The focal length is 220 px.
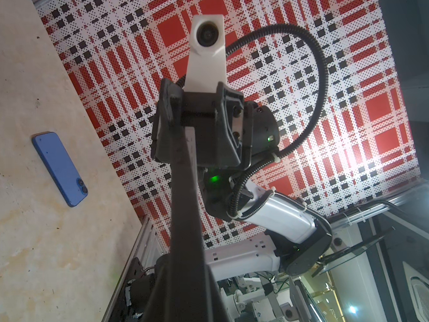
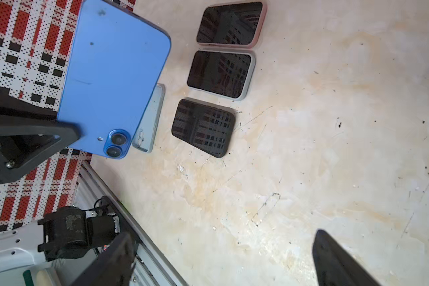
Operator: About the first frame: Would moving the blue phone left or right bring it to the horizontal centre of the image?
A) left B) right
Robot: B) right
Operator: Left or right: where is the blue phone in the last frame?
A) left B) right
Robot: A) left
